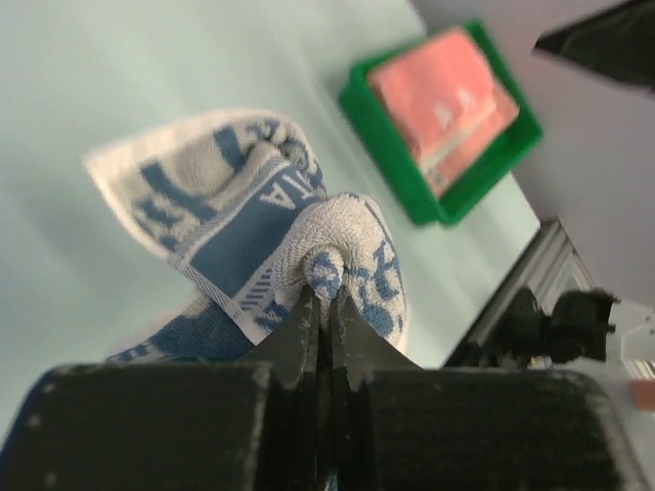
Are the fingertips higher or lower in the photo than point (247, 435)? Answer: Higher
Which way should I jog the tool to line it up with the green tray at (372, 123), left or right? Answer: Right
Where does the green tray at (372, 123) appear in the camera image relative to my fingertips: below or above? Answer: Above
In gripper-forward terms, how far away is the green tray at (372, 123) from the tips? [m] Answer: 0.374m
